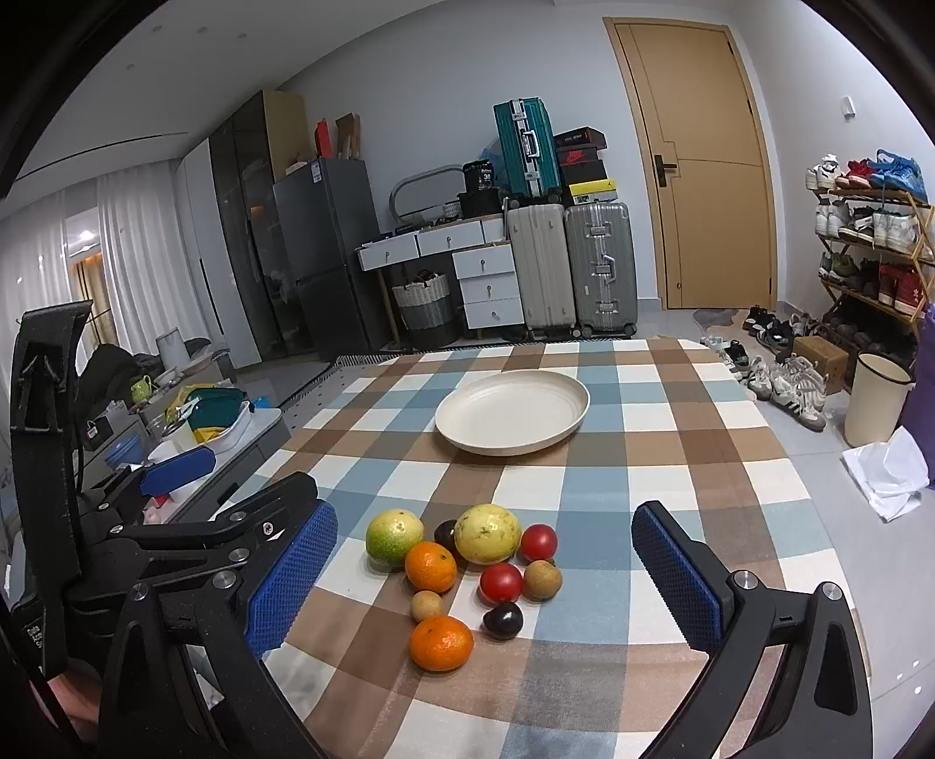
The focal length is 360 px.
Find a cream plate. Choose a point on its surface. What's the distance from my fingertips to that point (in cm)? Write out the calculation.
Where the fingertips would meet: pixel (487, 503), depth ≈ 12.9 cm
Cream plate: pixel (518, 412), depth ≈ 48.3 cm
Forward = object depth - fingertip depth = 48.3 - 12.9 = 35.4 cm
Right of the fingertips ≈ 4.4 cm
Down from the fingertips ≈ -2.6 cm
Distance = √(forward² + right² + down²) = √(35.4² + 4.4² + (-2.6)²) = 35.8 cm
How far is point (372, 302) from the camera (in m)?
2.35
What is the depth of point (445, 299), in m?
2.21
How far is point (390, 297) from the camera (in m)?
2.36
